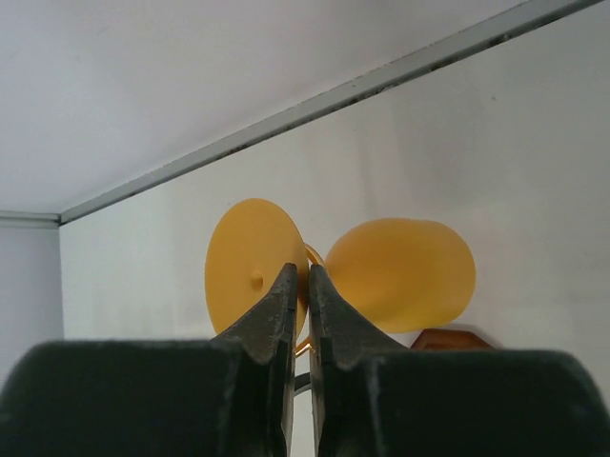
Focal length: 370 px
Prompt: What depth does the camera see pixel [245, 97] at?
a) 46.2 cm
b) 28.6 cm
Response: a) 46.2 cm

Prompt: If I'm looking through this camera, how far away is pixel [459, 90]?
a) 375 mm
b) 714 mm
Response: a) 375 mm

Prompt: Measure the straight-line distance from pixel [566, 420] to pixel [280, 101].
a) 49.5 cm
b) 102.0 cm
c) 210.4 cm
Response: a) 49.5 cm

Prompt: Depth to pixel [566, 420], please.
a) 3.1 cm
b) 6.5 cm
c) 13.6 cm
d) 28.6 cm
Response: a) 3.1 cm

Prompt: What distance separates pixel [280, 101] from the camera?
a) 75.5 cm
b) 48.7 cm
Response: b) 48.7 cm

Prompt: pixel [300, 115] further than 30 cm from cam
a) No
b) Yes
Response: b) Yes

